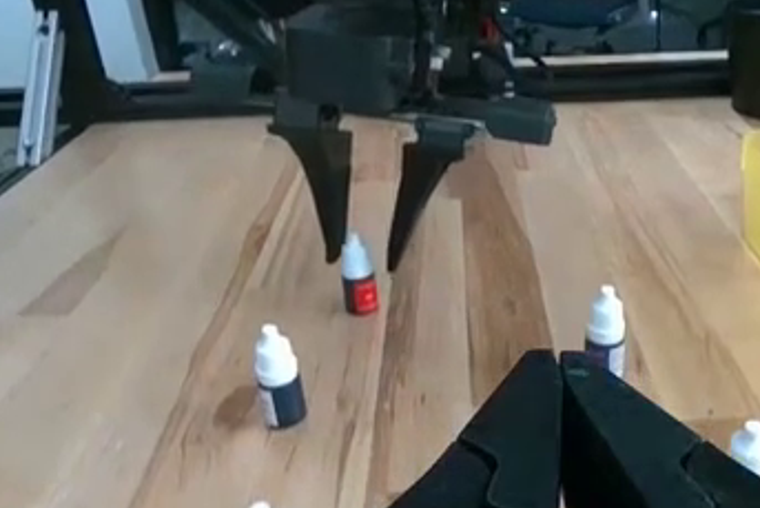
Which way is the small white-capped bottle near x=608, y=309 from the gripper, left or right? I'd say right.
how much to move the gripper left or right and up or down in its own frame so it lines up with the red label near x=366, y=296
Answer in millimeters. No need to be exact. To center the red label near x=366, y=296 on the tool axis, the gripper moves 78 mm to the left and 106 mm down.
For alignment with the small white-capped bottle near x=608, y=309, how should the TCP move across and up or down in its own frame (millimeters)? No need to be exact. You'd move 45 mm to the right and 84 mm down.
